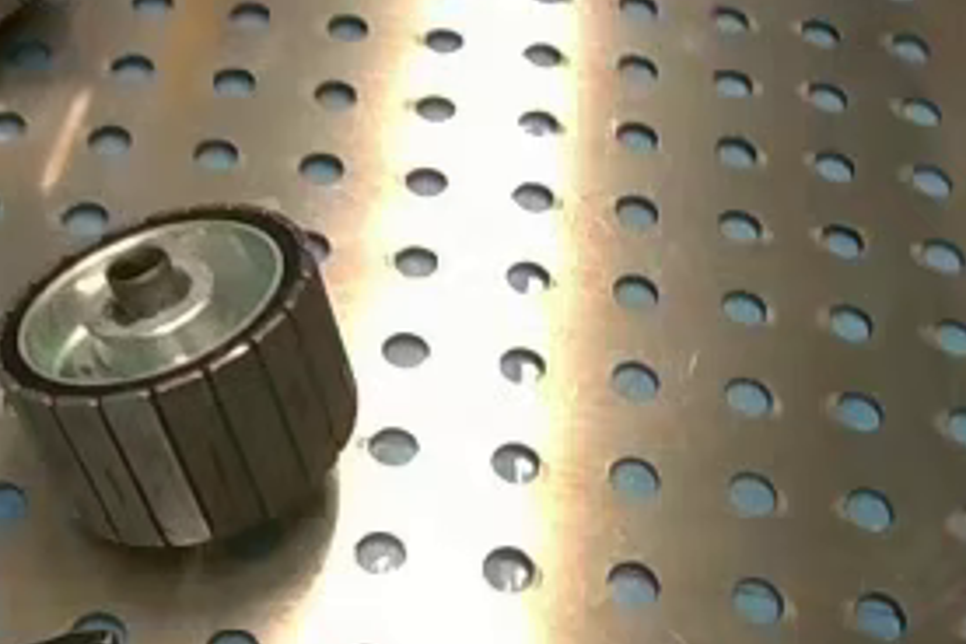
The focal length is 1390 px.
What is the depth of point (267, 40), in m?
0.203
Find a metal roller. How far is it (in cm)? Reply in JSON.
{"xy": [169, 358], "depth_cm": 13.5}
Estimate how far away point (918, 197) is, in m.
0.197
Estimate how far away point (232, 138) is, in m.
0.192
